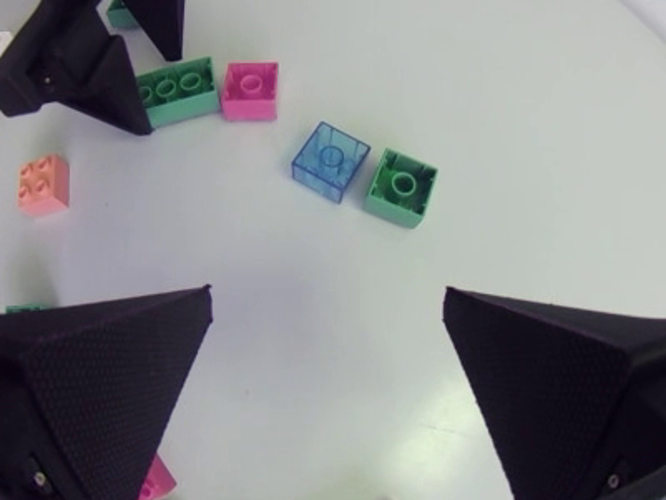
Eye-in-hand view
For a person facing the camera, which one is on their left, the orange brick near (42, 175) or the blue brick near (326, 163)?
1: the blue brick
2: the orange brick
1
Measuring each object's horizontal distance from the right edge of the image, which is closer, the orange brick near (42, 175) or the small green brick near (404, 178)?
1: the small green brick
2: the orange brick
1
